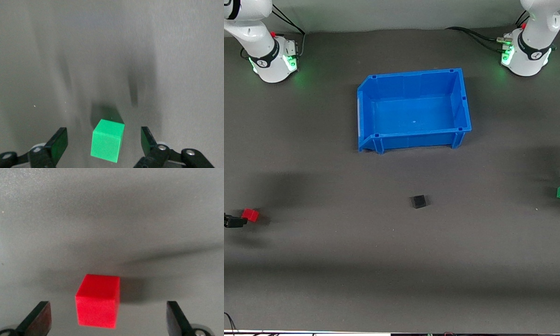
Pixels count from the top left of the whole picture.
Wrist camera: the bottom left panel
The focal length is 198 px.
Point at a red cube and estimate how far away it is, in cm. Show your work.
Pixel: (98, 300)
Opposite edges: (95, 326), (99, 275)
Apparent size = √((99 - 95)² + (326 - 275)²) = 51 px
True size ≈ 4.7 cm
Depth = focal length × true size / apparent size = 198 × 4.7 / 51 = 18.2 cm
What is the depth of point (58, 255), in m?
0.198
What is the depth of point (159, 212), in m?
0.169
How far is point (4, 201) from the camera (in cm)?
18.2
